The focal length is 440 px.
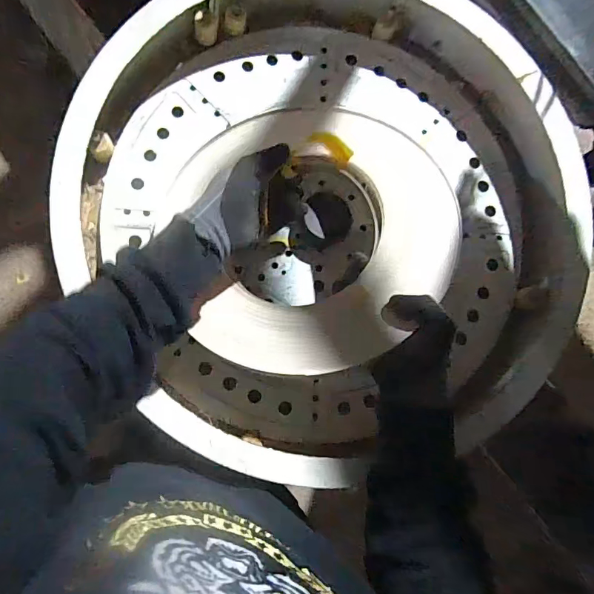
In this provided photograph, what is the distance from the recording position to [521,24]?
0.767m

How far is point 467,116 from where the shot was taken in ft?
2.302

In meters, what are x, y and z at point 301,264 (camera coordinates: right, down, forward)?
(0.002, -0.042, 0.607)

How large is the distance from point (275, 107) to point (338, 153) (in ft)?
0.526

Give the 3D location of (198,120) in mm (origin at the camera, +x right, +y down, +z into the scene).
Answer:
(-140, -240, 618)

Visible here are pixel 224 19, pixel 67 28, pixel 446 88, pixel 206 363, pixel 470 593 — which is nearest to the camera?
pixel 470 593

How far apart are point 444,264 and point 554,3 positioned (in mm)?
513

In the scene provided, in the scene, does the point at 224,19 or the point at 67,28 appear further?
the point at 67,28

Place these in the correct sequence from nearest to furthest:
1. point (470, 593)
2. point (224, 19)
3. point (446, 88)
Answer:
point (470, 593) → point (224, 19) → point (446, 88)

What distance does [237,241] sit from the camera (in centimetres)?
46.5

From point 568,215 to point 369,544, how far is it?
1.566 feet

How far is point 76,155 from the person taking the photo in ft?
1.649

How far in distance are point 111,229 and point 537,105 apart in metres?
0.569

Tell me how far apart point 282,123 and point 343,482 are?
459 mm

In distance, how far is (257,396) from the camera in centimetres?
56.9

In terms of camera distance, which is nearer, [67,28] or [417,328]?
[417,328]

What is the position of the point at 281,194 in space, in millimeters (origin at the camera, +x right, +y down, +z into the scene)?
(-25, -133, 597)

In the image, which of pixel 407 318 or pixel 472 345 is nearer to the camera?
pixel 407 318

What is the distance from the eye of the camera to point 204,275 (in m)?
0.438

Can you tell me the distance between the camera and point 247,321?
0.514 metres

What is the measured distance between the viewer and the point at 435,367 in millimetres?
467

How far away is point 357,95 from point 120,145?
0.340 meters

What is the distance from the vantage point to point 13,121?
1437 mm
